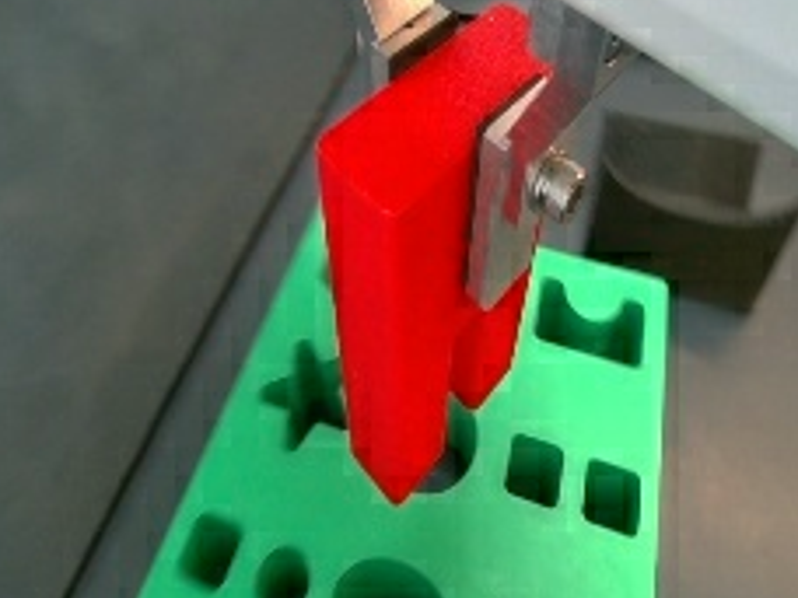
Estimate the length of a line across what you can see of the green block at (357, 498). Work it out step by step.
True span ≈ 22.9 cm
Edges: (195, 479), (654, 533)
Span in the image = √((654 - 195)² + (533 - 479)²) = 462 px
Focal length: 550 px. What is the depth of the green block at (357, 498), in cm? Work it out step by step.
Depth = focal length × true span / span in the image = 550 × 22.9 / 462 = 27.3 cm
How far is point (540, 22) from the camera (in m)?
0.105
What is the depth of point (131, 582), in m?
0.308
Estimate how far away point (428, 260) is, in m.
0.123
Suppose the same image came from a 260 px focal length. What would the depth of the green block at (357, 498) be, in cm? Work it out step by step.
Depth = focal length × true span / span in the image = 260 × 22.9 / 462 = 12.9 cm
